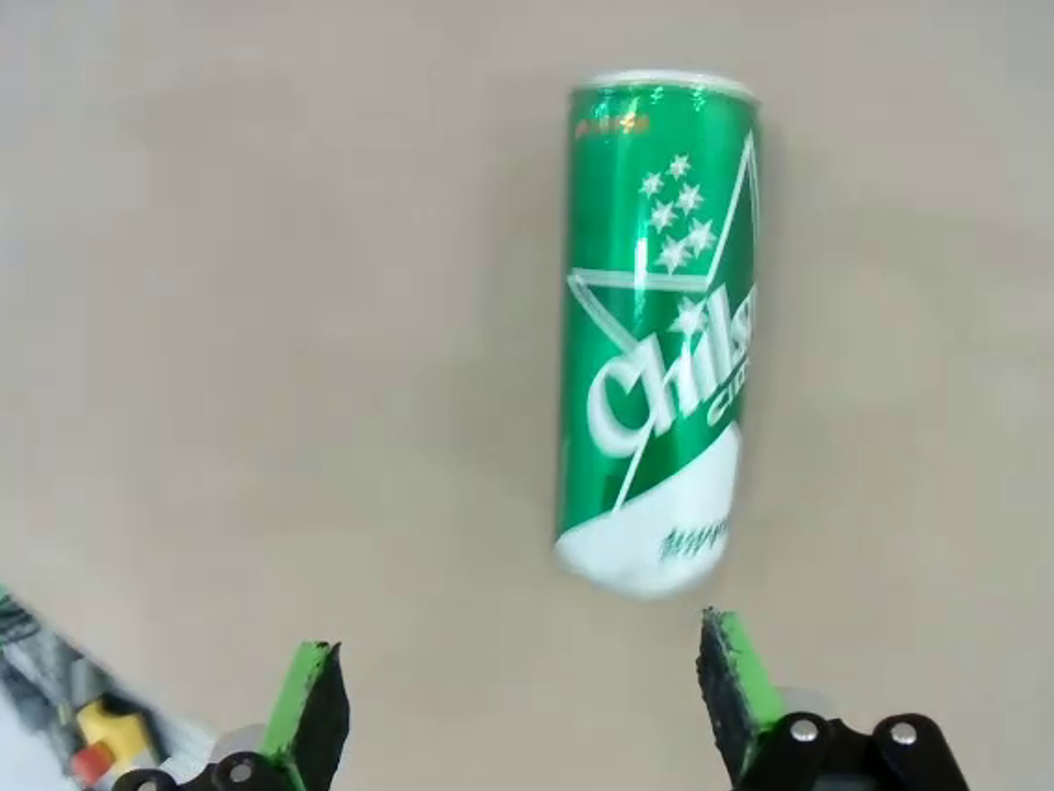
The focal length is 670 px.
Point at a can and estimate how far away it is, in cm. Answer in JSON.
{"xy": [661, 292], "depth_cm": 15.2}
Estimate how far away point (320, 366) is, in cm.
24.8
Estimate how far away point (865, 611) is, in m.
0.21
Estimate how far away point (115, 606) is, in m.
0.35
